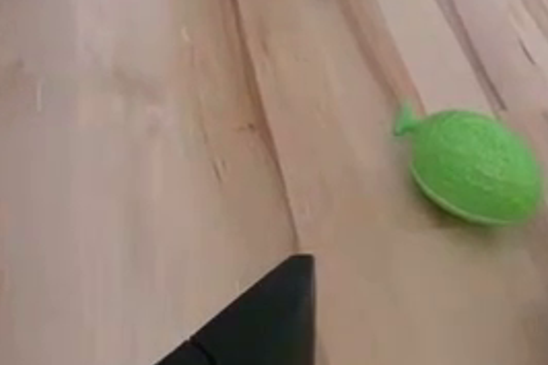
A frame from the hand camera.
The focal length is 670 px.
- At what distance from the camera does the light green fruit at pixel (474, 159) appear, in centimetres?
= 32
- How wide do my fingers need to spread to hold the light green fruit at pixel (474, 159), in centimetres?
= 6
